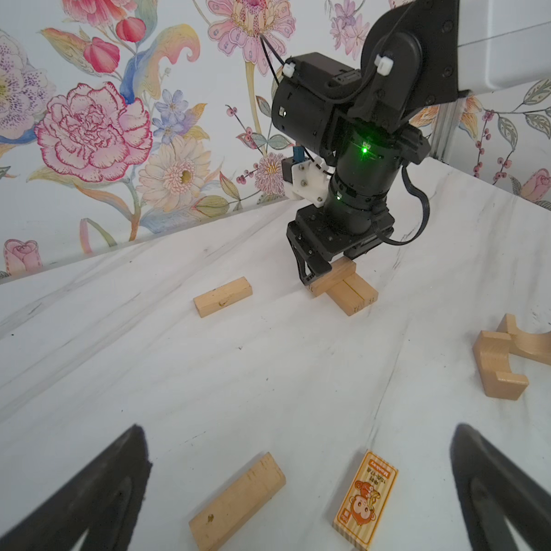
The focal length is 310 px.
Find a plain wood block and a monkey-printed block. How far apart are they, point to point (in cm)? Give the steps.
Plain wood block: pixel (214, 525), depth ≈ 23.5 cm
Monkey-printed block: pixel (358, 517), depth ≈ 23.5 cm
Difference across the image ≈ 10.9 cm
Depth difference = 23.5 - 23.5 = 0.0 cm
Straight-line distance = sqrt(difference across the image^2 + depth difference^2) = sqrt(10.9^2 + 0.0^2) = 10.9 cm
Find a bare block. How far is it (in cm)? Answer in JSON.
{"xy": [505, 385], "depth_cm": 30.3}
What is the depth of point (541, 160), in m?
0.644
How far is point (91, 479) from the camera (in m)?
0.073
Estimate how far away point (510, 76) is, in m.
0.186
